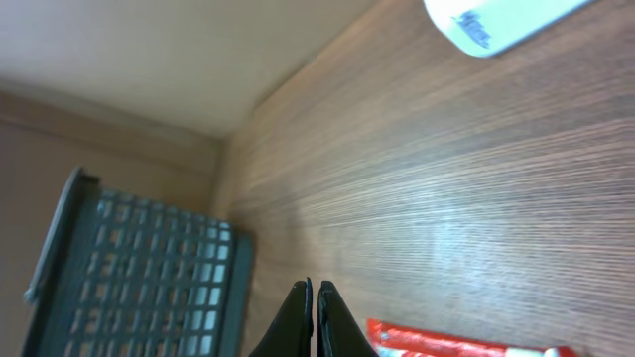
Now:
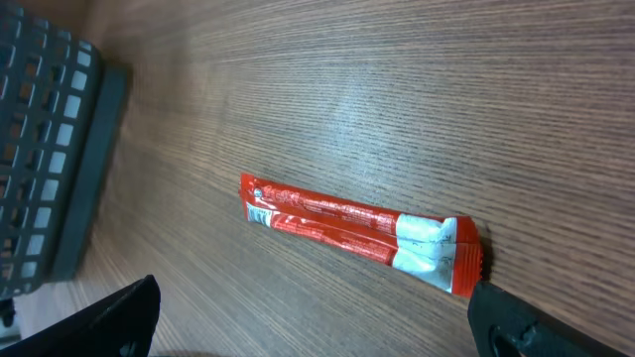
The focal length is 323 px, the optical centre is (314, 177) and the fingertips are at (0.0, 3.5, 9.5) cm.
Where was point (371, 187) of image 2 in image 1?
[477, 322]
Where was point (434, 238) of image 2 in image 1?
out of view
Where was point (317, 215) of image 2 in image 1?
[438, 352]
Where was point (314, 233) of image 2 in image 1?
out of view
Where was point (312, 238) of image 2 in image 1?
out of view
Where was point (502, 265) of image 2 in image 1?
out of view
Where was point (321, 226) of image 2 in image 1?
out of view
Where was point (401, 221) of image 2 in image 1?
[510, 353]
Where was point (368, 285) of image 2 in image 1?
out of view
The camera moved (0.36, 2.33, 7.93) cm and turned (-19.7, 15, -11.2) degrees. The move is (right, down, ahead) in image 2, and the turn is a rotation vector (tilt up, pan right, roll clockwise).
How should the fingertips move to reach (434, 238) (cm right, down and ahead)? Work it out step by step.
Match in image 1: out of view, so can't triangulate
Estimated depth: about 12.7 cm
Right of the camera = (x - centre x) * depth / focal length = (434 - 314) * 12.7 / 323 = 4.7 cm
Down from the camera = (y - centre y) * depth / focal length = (238 - 177) * 12.7 / 323 = 2.4 cm
Offset = (right, down, depth) - fingertips = (4.7, 2.4, 12.7) - (0.0, 3.5, 9.5) = (4.7, -1.1, 3.2) cm
Would closing now pinch that exact spot? no
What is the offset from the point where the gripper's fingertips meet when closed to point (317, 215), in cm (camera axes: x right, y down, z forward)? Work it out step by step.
Match in image 1: (438, 352)
Lens distortion: small, but the parallax is too slight for a reliable depth
Estimated depth: about 17.1 cm
Right of the camera = (x - centre x) * depth / focal length = (317 - 314) * 17.1 / 323 = 0.2 cm
Down from the camera = (y - centre y) * depth / focal length = (215 - 177) * 17.1 / 323 = 2.0 cm
Offset = (right, down, depth) - fingertips = (0.2, 2.0, 17.1) - (0.0, 3.5, 9.5) = (0.2, -1.5, 7.6) cm
Would closing now pinch that exact spot? no
